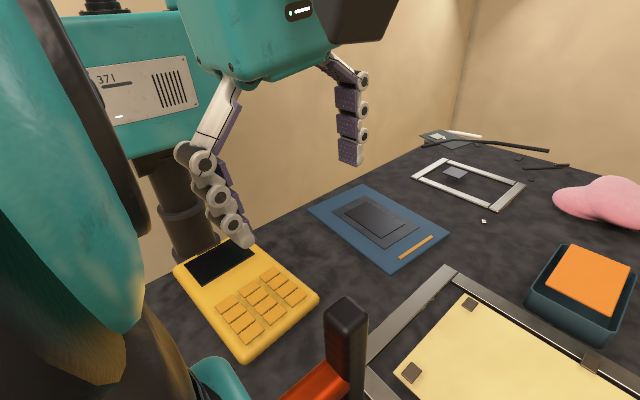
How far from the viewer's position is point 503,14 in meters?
1.923

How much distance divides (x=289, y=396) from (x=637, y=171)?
2447mm

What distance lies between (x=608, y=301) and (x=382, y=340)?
37.1cm

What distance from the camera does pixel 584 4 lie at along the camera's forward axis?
1630mm

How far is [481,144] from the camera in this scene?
116.2 cm

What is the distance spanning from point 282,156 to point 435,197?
0.820 meters

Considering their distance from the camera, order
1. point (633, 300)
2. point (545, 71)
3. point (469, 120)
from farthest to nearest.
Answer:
1. point (469, 120)
2. point (545, 71)
3. point (633, 300)

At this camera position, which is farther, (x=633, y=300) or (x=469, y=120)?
(x=469, y=120)

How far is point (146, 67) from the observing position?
54.6 cm

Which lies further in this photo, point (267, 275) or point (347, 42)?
point (267, 275)

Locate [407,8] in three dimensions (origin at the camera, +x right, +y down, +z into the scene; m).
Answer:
(0.484, -1.058, 1.614)

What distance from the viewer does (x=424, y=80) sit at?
78.31 inches

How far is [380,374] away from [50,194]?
53.5 cm

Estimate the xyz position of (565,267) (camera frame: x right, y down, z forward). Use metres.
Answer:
(0.452, 0.124, 0.538)

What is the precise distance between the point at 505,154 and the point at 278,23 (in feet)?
3.850

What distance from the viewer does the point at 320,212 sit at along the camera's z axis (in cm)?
81.9

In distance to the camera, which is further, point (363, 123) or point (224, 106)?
point (363, 123)

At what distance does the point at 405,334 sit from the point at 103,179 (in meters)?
0.571

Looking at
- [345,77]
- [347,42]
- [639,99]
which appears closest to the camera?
[347,42]

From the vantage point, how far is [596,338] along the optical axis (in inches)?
18.45

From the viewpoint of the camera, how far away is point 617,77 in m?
1.643

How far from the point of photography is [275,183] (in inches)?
58.89

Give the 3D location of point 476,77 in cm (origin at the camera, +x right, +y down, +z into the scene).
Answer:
(117.6, -92.1, 219.5)
